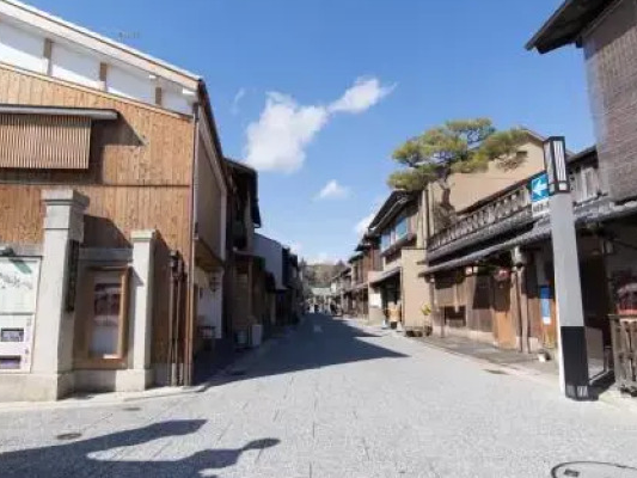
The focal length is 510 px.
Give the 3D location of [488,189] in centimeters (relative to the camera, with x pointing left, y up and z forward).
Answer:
(-1027, 300, 3057)

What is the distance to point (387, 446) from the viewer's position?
6434 mm

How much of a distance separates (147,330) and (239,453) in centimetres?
572

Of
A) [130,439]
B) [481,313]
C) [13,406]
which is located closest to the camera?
[130,439]

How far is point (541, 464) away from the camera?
5621mm

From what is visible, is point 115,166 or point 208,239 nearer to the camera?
point 115,166

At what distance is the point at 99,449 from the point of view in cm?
663

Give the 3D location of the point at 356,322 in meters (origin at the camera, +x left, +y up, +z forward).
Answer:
(-4.01, -8.67, 53.24)

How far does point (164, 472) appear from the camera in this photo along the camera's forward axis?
18.3 feet

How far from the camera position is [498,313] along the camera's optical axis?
20000mm

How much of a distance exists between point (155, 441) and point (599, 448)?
5.68 meters

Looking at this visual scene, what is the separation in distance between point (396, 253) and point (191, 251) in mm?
29907

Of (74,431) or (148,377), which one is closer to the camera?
(74,431)

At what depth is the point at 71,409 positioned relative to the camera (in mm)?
9457

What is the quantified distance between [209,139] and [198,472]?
11.4 metres

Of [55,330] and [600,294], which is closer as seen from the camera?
[55,330]

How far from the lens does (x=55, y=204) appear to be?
1077 centimetres

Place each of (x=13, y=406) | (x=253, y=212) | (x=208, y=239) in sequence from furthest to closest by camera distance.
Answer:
(x=253, y=212) → (x=208, y=239) → (x=13, y=406)

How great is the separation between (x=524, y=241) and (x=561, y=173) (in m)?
4.13

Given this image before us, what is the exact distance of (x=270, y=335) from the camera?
3116 cm

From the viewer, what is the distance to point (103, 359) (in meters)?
11.0

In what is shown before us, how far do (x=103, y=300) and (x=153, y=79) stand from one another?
563cm

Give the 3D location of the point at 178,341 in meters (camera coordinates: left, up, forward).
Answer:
(3.16, -2.32, 11.72)
